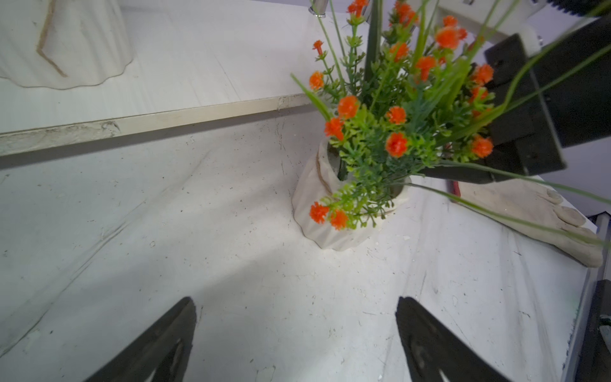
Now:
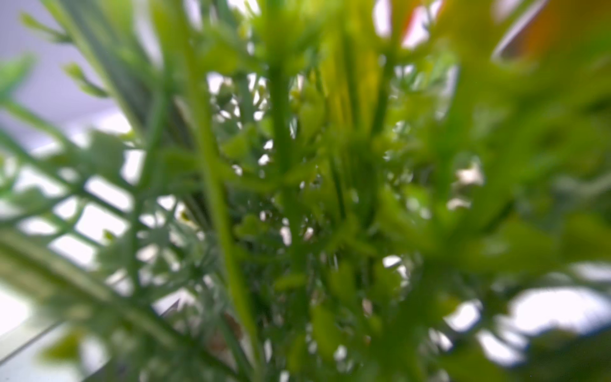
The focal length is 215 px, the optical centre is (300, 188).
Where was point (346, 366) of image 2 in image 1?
moved
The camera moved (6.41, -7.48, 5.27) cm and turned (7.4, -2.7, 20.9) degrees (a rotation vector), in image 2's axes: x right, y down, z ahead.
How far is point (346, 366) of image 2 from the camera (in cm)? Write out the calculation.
In image 1: it moved, so can't triangulate
Depth ≈ 6.0 cm
